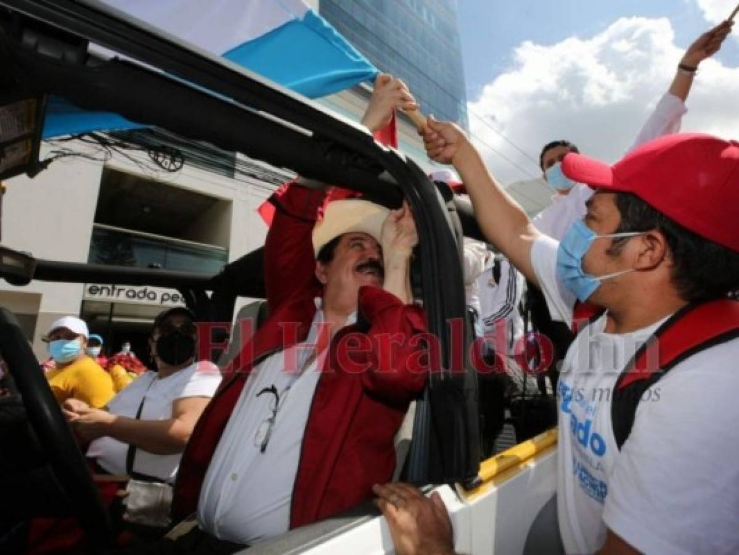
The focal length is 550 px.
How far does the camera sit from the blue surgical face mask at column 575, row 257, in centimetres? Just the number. 93.4
